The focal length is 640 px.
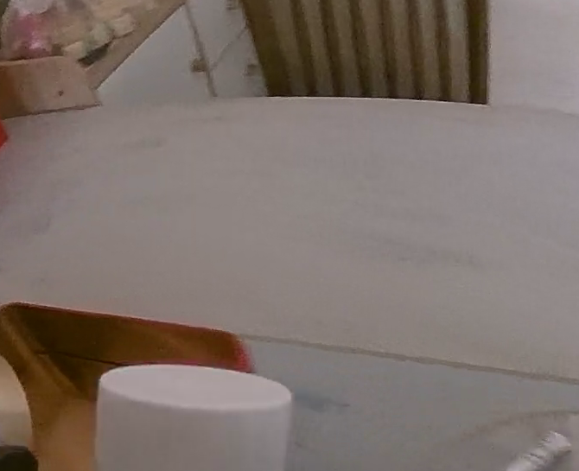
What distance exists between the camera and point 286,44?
4.018 feet

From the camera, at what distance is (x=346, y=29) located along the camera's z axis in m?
1.19

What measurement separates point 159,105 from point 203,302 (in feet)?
1.07

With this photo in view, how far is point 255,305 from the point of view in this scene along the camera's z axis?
17.36 inches

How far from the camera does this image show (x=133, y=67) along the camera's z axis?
2.714 ft

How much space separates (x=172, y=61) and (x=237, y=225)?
19.68 inches

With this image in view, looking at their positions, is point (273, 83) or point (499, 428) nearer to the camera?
point (499, 428)

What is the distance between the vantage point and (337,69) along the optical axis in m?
1.24

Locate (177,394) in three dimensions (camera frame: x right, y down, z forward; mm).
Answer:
(-21, 29, 115)

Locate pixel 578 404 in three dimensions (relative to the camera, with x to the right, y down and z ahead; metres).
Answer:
(0.171, 0.089, 0.338)

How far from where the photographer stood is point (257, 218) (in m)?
0.52

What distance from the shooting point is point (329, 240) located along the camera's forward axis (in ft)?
1.57

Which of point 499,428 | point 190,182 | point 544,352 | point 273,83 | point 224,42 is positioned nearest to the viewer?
point 499,428

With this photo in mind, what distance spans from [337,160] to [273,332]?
19.5cm

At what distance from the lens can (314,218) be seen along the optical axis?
0.50 meters

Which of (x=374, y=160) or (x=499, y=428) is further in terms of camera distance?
(x=374, y=160)

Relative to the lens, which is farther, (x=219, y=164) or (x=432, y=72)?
(x=432, y=72)

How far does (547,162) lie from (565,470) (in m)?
0.28

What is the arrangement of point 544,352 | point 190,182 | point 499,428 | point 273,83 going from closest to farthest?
point 499,428 → point 544,352 → point 190,182 → point 273,83

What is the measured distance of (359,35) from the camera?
1188 millimetres

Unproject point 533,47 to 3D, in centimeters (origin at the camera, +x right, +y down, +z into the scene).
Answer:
(47.3, -37.4, 114.3)

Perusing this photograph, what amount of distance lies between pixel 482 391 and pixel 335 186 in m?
0.23

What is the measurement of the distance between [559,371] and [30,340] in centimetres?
34.6
